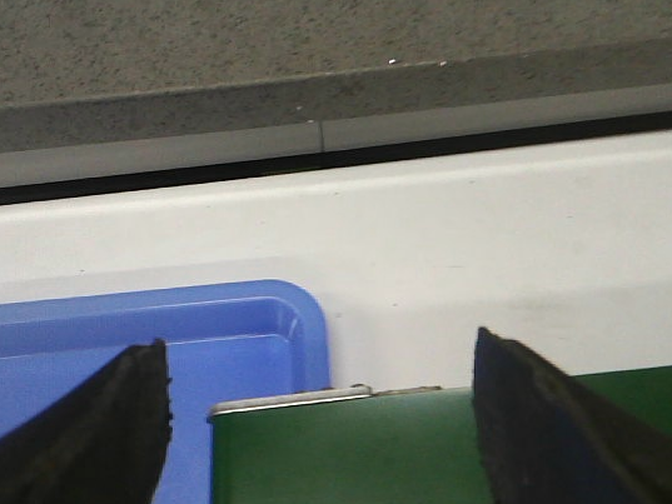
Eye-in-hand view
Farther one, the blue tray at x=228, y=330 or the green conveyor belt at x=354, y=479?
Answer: the blue tray
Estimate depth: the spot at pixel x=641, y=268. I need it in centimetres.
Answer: 40 cm
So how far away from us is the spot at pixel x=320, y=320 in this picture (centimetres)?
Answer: 36 cm
